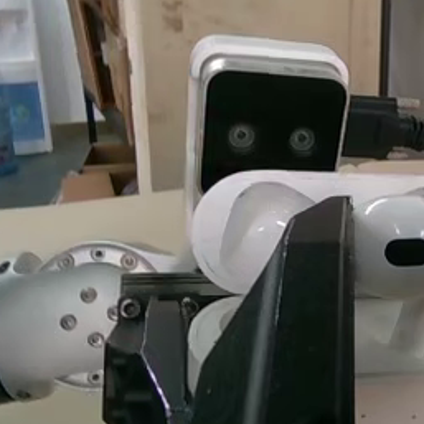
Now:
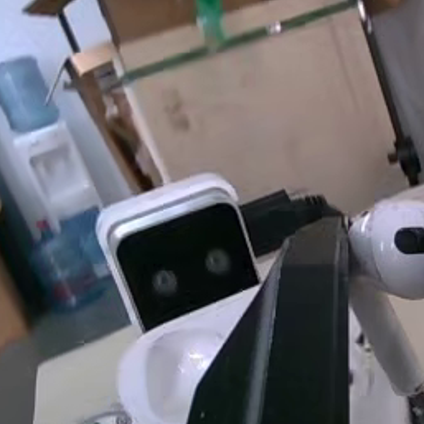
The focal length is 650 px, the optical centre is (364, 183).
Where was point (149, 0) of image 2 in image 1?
out of view
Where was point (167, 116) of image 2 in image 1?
[162, 11]
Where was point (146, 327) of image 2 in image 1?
[214, 183]
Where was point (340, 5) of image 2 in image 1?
out of view
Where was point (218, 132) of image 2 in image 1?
hidden
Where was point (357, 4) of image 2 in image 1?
out of view
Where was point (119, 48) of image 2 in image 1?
out of view
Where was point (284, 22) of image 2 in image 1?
out of view
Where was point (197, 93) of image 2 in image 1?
out of view
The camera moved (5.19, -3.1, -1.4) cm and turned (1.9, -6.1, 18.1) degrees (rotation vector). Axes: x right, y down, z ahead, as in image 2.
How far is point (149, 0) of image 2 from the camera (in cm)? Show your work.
Match in image 1: out of view, so can't triangulate
Depth by eye: about 101.3 cm
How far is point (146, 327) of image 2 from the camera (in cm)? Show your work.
Match in image 1: (214, 183)
Lens distortion: small
Corrected for the turn = (214, 183) rotated by (-1.9, 6.1, -18.1) degrees = (295, 239)
Parallax in x = 295 - 146 = 149 px
Pixels from centre = 295 - 364 = -69 px
Depth = (focal length * move right - pixels from centre * move ahead) / parallax = (650 * 5.19 - (-69) * (-1.4)) / 149 = (3373.5 - 96.6) / 149 = 3276.9 / 149 = 22.0 cm
